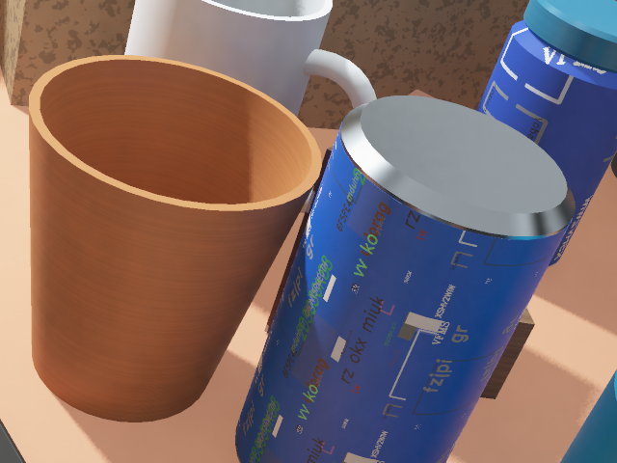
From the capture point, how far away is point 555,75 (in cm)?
40.8

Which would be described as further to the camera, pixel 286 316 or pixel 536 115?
pixel 536 115

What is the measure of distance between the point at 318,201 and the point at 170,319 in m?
0.06

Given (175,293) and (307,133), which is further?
(307,133)

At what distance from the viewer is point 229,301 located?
293mm

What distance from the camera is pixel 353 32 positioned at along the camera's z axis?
499 mm

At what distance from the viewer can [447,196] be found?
23.9 cm

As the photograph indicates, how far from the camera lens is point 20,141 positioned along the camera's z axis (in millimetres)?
433

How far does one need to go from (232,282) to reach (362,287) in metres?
0.05

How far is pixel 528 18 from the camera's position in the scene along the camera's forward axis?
419 millimetres

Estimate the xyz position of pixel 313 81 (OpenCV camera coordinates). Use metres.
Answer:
(0.003, -0.077, 0.508)

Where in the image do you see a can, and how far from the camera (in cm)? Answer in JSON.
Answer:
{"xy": [403, 285], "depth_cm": 24.9}

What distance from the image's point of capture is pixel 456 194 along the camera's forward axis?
241 mm

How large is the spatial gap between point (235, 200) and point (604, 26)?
17.7 cm

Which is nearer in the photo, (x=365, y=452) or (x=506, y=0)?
(x=365, y=452)

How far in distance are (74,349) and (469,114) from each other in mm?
136

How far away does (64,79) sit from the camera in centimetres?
30.0

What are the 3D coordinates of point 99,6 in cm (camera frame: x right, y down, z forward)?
(-9.3, -10.0, 44.2)
